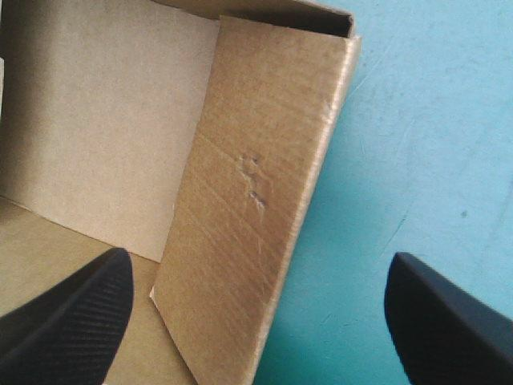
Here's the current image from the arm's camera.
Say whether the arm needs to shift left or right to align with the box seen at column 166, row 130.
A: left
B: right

A

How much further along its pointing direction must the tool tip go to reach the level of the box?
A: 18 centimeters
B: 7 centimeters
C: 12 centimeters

A

